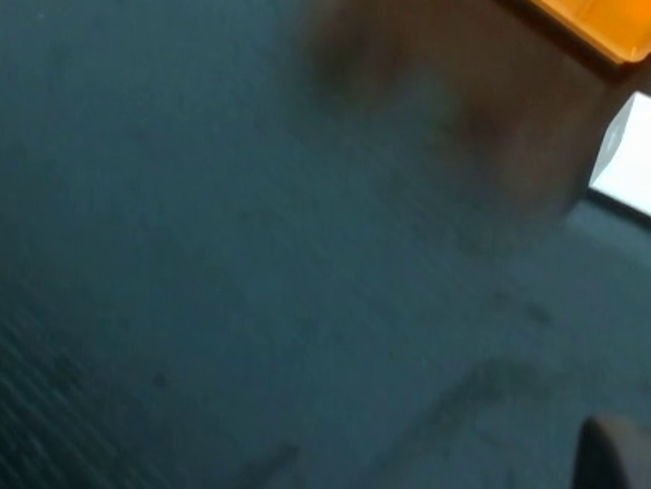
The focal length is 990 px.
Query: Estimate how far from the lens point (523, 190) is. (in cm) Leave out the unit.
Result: 45.1
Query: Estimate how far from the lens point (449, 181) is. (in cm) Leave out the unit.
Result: 44.2
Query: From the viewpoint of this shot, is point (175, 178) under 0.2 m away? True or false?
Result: False
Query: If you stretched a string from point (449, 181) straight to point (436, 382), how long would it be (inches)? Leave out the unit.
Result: 4.0
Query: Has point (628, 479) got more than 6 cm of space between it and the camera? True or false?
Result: True
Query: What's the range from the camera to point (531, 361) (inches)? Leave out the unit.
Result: 15.7
